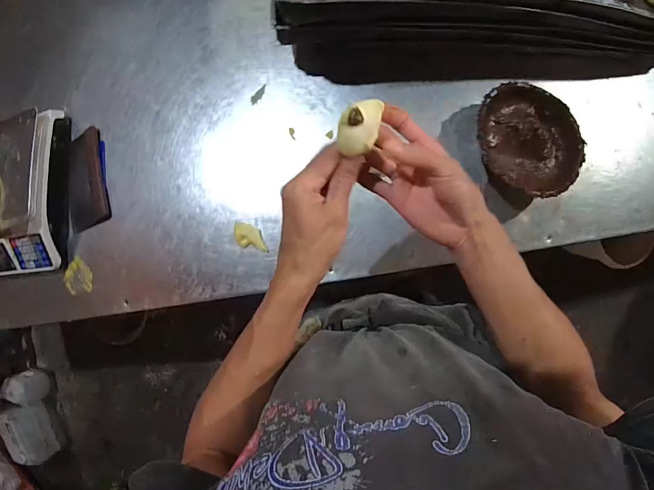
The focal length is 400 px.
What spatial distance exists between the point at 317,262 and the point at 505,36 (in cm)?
55.8

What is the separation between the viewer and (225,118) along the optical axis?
0.689 m

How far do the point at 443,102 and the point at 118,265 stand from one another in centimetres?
68.8

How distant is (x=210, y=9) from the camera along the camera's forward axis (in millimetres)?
702

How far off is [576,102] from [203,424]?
81.4 cm

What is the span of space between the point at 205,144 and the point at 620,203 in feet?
2.707

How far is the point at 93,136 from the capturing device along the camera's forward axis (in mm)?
694

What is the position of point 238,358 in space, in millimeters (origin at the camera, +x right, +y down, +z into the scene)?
(-88, 110, 370)

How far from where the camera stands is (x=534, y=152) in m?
0.640

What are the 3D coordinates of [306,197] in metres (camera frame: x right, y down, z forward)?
(-0.019, -0.042, 0.350)

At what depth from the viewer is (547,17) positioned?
20.96 inches

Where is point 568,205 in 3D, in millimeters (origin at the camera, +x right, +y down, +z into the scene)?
(449, -80, 637)

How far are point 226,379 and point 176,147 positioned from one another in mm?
488

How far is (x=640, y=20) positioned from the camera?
48.3 cm

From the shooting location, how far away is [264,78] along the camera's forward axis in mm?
681

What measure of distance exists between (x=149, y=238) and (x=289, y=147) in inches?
12.25

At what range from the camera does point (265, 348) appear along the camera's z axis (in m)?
0.367

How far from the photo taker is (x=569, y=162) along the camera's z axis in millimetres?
569
